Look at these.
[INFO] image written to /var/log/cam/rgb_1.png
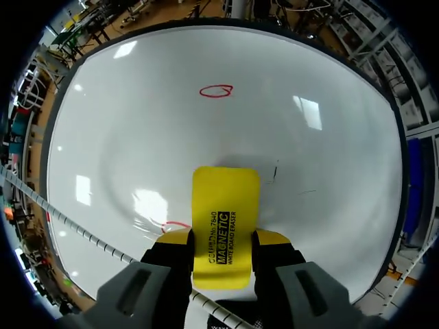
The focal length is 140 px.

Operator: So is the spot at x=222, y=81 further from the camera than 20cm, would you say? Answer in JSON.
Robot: {"answer": false}
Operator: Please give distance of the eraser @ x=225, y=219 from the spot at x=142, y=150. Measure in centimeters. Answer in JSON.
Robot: {"answer_cm": 11.7}
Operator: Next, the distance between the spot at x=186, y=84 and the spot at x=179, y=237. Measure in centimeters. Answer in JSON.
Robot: {"answer_cm": 15.8}
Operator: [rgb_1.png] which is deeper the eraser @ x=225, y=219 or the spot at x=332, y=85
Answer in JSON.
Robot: {"answer": "spot at x=332, y=85"}
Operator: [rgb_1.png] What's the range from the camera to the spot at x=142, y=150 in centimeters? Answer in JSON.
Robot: {"answer_cm": 14.1}
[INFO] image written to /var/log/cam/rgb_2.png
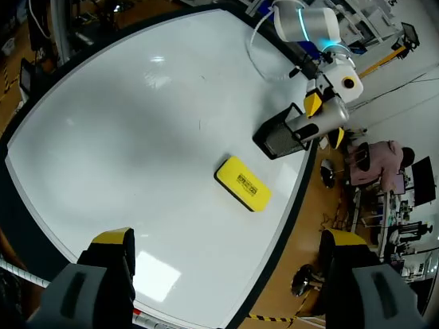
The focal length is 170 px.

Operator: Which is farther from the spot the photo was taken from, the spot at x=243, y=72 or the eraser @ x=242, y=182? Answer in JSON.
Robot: {"answer": "spot at x=243, y=72"}
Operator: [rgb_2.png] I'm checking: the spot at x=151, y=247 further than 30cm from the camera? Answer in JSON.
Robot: {"answer": false}
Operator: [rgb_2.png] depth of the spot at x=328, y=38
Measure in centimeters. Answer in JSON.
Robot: {"answer_cm": 28.7}
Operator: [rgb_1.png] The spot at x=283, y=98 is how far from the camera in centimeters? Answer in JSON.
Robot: {"answer_cm": 14.7}
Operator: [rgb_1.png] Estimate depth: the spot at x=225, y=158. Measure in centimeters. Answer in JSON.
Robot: {"answer_cm": 14.2}
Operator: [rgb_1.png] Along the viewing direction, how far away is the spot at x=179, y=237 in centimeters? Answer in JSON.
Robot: {"answer_cm": 8.1}
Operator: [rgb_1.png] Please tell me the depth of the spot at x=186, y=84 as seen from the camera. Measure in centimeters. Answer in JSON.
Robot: {"answer_cm": 14.7}
